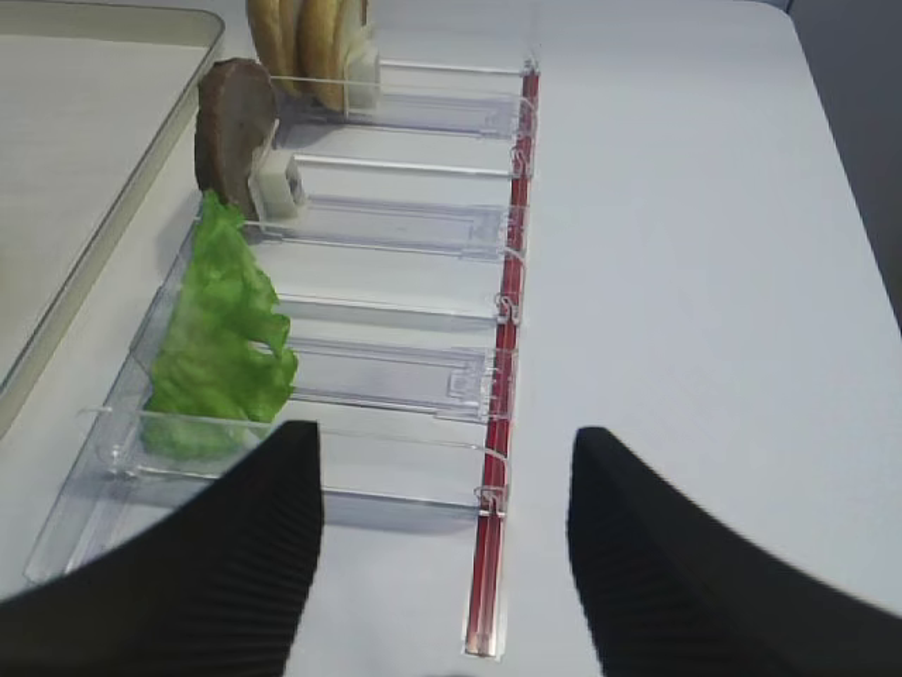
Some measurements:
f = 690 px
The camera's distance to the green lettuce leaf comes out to 280 mm.
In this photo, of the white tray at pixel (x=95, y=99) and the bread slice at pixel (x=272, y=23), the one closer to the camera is the bread slice.
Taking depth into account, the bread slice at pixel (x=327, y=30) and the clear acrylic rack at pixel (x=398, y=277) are 147 mm apart.
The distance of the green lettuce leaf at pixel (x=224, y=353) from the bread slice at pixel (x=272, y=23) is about 214 mm.
